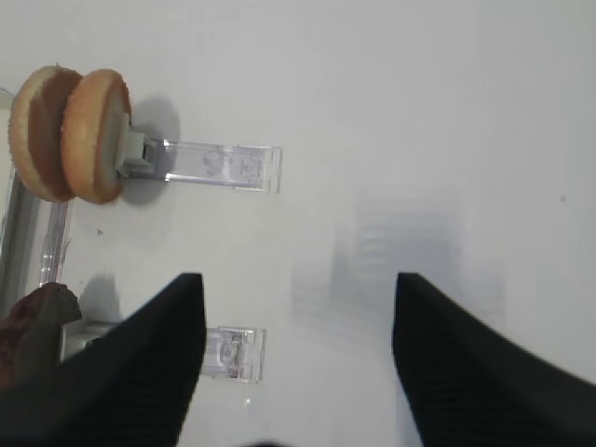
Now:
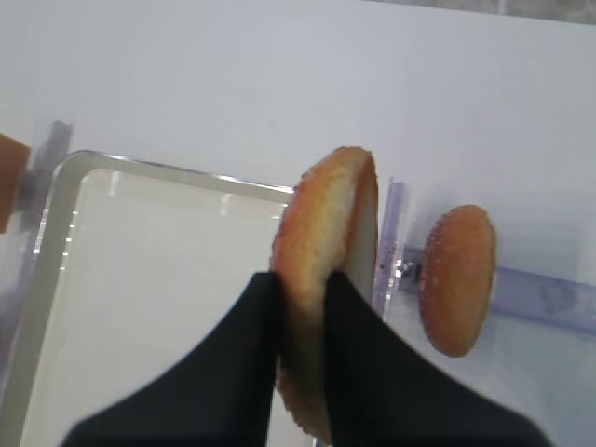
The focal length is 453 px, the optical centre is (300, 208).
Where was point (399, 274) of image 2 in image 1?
hidden
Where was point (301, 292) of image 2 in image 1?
moved
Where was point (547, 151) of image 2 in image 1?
[204, 42]
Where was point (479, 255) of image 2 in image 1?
[84, 98]
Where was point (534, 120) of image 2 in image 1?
[193, 17]
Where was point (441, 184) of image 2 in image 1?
hidden
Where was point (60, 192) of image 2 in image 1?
out of view
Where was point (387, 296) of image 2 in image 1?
hidden
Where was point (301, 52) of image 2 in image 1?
out of view
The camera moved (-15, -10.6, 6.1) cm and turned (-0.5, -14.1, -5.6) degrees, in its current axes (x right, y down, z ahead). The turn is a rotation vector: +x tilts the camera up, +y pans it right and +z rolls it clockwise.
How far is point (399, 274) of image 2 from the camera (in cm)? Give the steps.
Match in image 1: hidden, so can't triangulate
Depth ≈ 34.2 cm
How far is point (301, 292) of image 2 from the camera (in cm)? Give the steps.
Match in image 1: it moved, so can't triangulate
Depth ≈ 10.9 cm
